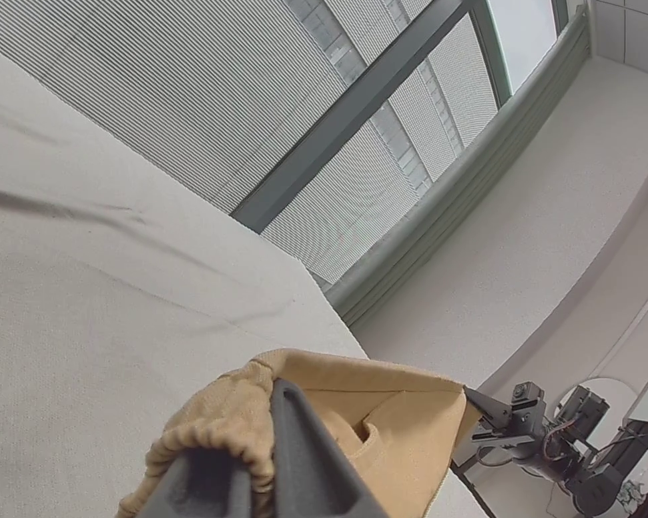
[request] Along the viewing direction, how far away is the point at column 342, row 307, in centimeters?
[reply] 200.5
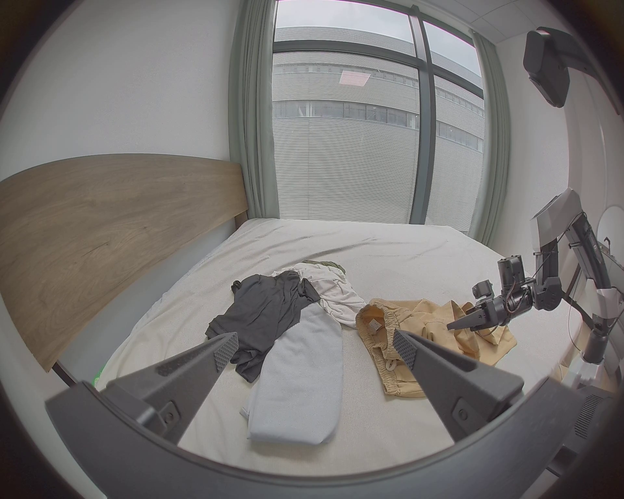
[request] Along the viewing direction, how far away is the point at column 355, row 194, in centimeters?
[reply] 149.6
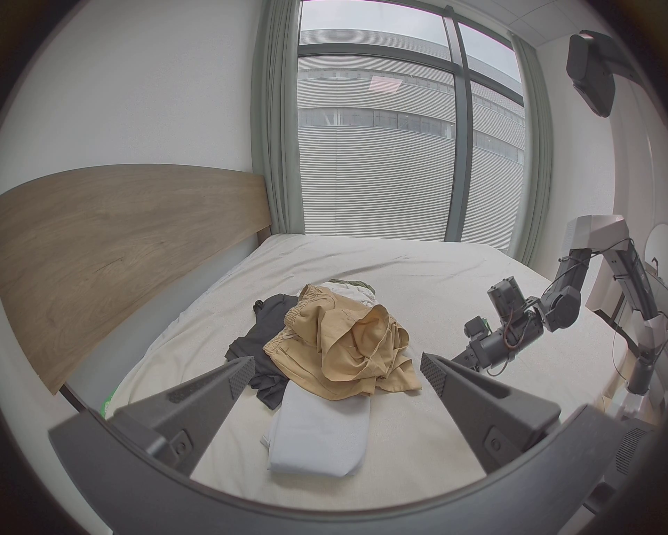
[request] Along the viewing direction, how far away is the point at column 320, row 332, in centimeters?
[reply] 32.3
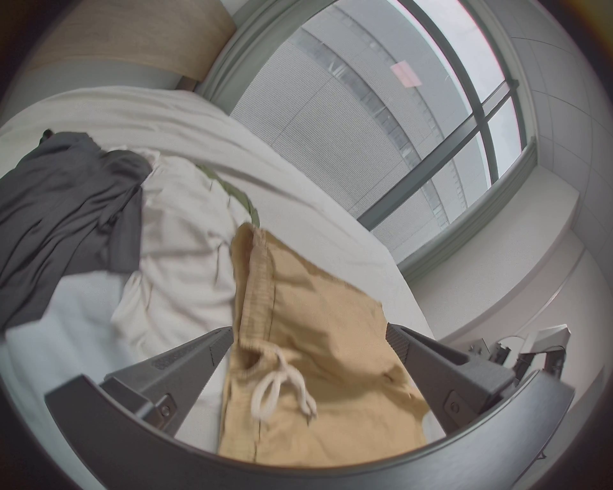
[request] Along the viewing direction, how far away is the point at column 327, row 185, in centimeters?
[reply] 124.9
